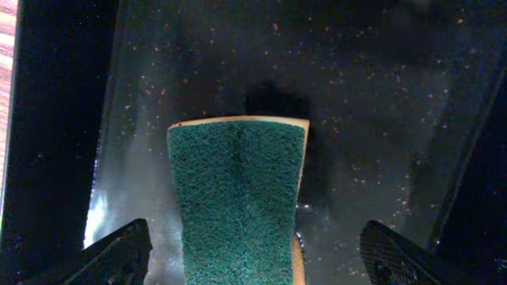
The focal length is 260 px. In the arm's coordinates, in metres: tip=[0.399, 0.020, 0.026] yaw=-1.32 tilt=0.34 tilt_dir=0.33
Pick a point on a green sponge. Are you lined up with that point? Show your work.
Green sponge: at (237, 197)
Going straight down, the gripper lands at: (253, 221)
Offset right in the image ~ -0.008 m
Offset up in the image ~ 0.010 m
Image right, in the arm's axes = (cos(yaw), sin(yaw)) = (cos(-1.32), sin(-1.32)) = (0.248, -0.969)
Image up, in the arm's axes = (-sin(yaw), cos(yaw)) = (0.969, 0.248)
Move = offset right * image right + offset up * image up = -0.008 * (0.248, -0.969) + 0.010 * (0.969, 0.248) = (0.008, 0.010) m
Goal = tip + move = (0.399, 0.020) + (0.008, 0.010) = (0.407, 0.030) m
Length of the move = sqrt(0.008**2 + 0.010**2) = 0.013 m
Lined up (within 0.02 m)? 0.013 < 0.02, so yes
